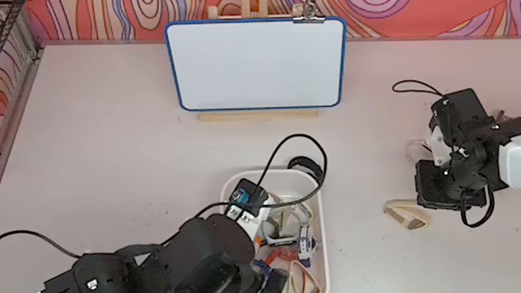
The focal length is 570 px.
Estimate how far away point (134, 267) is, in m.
0.523
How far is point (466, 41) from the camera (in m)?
1.252
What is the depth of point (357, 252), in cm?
93.2
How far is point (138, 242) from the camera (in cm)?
52.4
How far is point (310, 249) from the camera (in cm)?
89.1
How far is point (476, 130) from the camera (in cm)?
69.2
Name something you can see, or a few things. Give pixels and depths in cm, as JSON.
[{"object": "white board blue rim", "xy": [236, 63], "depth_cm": 98.5}]
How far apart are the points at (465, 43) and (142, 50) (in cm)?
70.0
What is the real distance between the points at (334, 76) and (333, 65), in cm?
2.6
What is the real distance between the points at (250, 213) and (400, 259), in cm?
41.7
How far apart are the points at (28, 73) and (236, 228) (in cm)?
87.6
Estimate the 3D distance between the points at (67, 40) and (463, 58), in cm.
87.0
